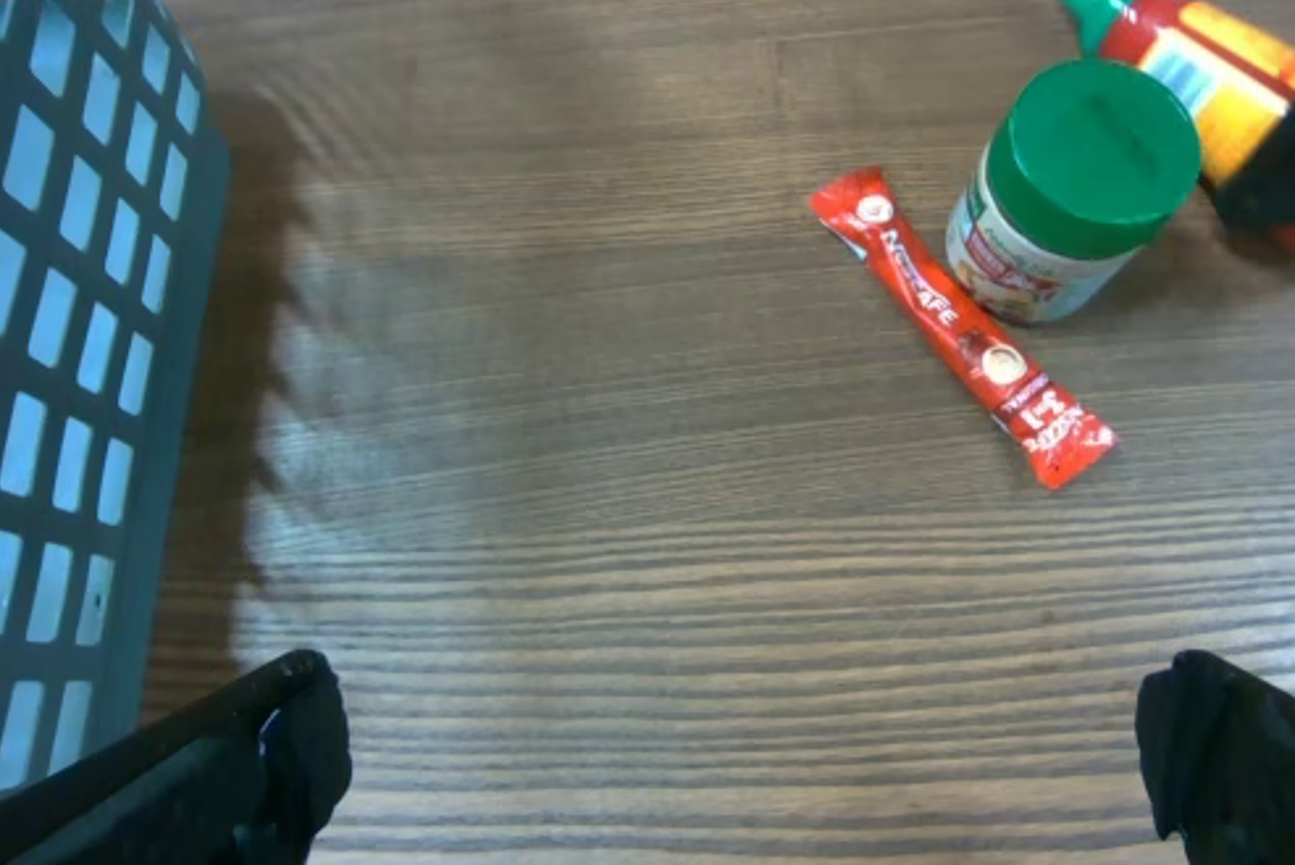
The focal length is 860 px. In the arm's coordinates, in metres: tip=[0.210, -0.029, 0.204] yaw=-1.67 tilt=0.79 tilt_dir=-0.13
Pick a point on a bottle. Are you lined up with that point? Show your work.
Bottle: pixel (1230, 67)
Going straight down, the gripper lands at: (730, 691)
Error right in the picture ~ 0.193 m
Error up in the picture ~ 0.235 m
Picture right, in the arm's axes = (cos(yaw), sin(yaw)) = (cos(-1.67), sin(-1.67)) = (-0.099, -0.995)
Picture up, in the arm's axes = (-sin(yaw), cos(yaw)) = (0.995, -0.099)
Move = error right * picture right + error up * picture up = 0.193 * (-0.099, -0.995) + 0.235 * (0.995, -0.099) = (0.215, -0.215) m
New position = tip + move = (0.210, -0.029) + (0.215, -0.215) = (0.425, -0.244) m
Length of the move = sqrt(0.215**2 + (-0.215)**2) = 0.304 m
Lined up (within 0.02 m)? 0.304 >= 0.02, so no
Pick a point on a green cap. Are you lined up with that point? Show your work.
Green cap: pixel (1096, 140)
Going straight down, the gripper lands at: (730, 691)
Error right in the picture ~ 0.117 m
Error up in the picture ~ 0.174 m
Picture right, in the arm's axes = (cos(yaw), sin(yaw)) = (cos(-1.67), sin(-1.67)) = (-0.099, -0.995)
Picture up, in the arm's axes = (-sin(yaw), cos(yaw)) = (0.995, -0.099)
Move = error right * picture right + error up * picture up = 0.117 * (-0.099, -0.995) + 0.174 * (0.995, -0.099) = (0.162, -0.134) m
New position = tip + move = (0.210, -0.029) + (0.162, -0.134) = (0.372, -0.163) m
Length of the move = sqrt(0.162**2 + (-0.134)**2) = 0.210 m
Lined up (within 0.02 m)? 0.210 >= 0.02, so no
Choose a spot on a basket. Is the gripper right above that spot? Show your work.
Basket: pixel (66, 143)
Going straight down, the gripper lands at: (730, 691)
Error right in the picture ~ -0.193 m
Error up in the picture ~ 0.146 m
Picture right, in the arm's axes = (cos(yaw), sin(yaw)) = (cos(-1.67), sin(-1.67)) = (-0.099, -0.995)
Picture up, in the arm's axes = (-sin(yaw), cos(yaw)) = (0.995, -0.099)
Move = error right * picture right + error up * picture up = -0.193 * (-0.099, -0.995) + 0.146 * (0.995, -0.099) = (0.164, 0.178) m
New position = tip + move = (0.210, -0.029) + (0.164, 0.178) = (0.374, 0.149) m
Length of the move = sqrt(0.164**2 + 0.178**2) = 0.242 m
Lined up (within 0.02 m)? 0.242 >= 0.02, so no
